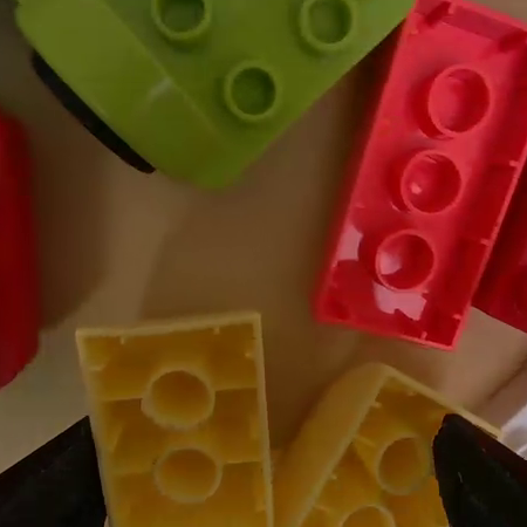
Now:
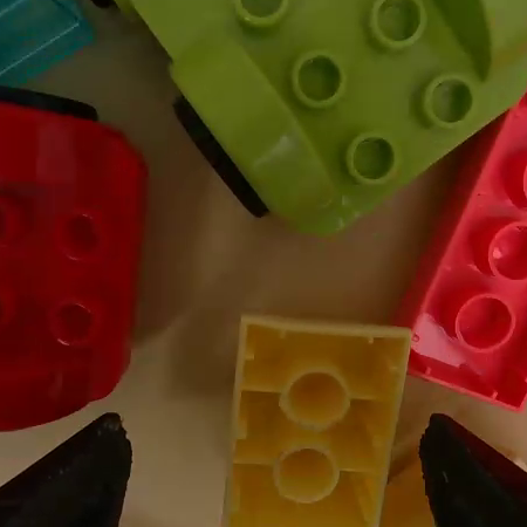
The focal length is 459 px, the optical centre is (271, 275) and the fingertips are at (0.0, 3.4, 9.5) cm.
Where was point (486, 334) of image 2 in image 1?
[410, 273]
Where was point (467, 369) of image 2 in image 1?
[396, 312]
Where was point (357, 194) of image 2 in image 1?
[244, 136]
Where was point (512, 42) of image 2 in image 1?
out of view
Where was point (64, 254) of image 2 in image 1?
out of view
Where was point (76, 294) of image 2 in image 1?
out of view
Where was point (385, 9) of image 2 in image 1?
out of view
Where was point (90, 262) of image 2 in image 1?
out of view
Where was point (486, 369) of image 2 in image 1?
[414, 310]
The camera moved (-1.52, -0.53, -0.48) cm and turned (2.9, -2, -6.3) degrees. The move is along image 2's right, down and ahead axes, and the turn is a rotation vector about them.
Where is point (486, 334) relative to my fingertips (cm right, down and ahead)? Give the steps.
Match in image 1: (410, 273)
Lens distortion: small
Without the rotation = (410, 273) rotated by (-2.9, 2, 6.3) degrees = (426, 313)
Shift in x = 426 - 486 = -60 px
Pixels from centre = 426 - 271 = 155 px
Depth = (focal length * move right - pixels from centre * move ahead) / shift = (459 * (-1.52) - 155 * (-0.48)) / (-60) = (-697.68 - (-74.4)) / (-60) = -623.28 / (-60) = 10.4 cm
Right of the camera = (x - centre x) * depth / focal length = (486 - 271) * 10.4 / 459 = 4.9 cm
Down from the camera = (y - centre y) * depth / focal length = (334 - 275) * 10.4 / 459 = 1.3 cm
From the fingertips = (right, down, depth) - fingertips = (4.9, 1.3, 10.4) - (0.0, 3.4, 9.5) = (4.9, -2.1, 0.9) cm
Would the fingertips close on that exact spot? no
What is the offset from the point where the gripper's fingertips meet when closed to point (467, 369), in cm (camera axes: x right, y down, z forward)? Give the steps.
Match in image 1: (396, 312)
Lens distortion: small
Without the rotation = (396, 312) rotated by (-2.9, 2, 6.3) degrees = (408, 351)
Shift in x = 408 - 467 = -59 px
Pixels from centre = 408 - 271 = 137 px
Depth = (focal length * move right - pixels from centre * move ahead) / shift = (459 * (-1.52) - 137 * (-0.48)) / (-59) = (-697.68 - (-65.76)) / (-59) = -631.92 / (-59) = 10.7 cm
Right of the camera = (x - centre x) * depth / focal length = (467 - 271) * 10.7 / 459 = 4.6 cm
Down from the camera = (y - centre y) * depth / focal length = (369 - 275) * 10.7 / 459 = 2.2 cm
From the fingertips = (right, down, depth) - fingertips = (4.6, 2.2, 10.7) - (0.0, 3.4, 9.5) = (4.6, -1.2, 1.2) cm
Would the fingertips close on that exact spot? no
